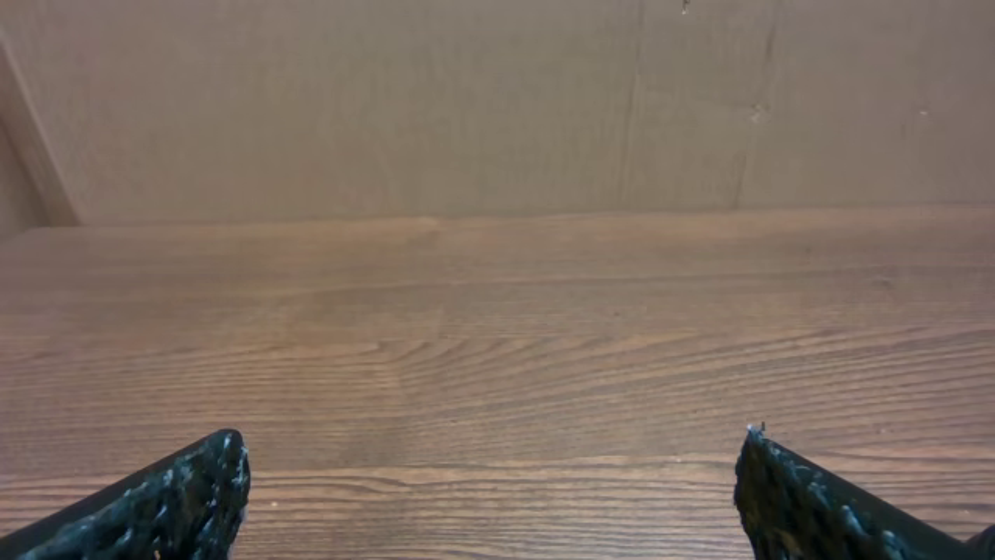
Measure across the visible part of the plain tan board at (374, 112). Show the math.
True size: about 66.4 cm
Opposite edges: (36, 112), (625, 112)
Size in the image = 625 - 36 = 589 px
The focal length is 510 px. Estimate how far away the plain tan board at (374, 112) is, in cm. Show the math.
Distance = focal length * true size / size in the image = 510 * 66.4 / 589 = 57.5 cm
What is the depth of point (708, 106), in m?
0.57
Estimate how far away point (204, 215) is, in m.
0.62
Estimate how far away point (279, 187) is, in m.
0.61
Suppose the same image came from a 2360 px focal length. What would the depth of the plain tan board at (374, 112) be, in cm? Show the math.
Distance = focal length * true size / size in the image = 2360 * 66.4 / 589 = 266.1 cm
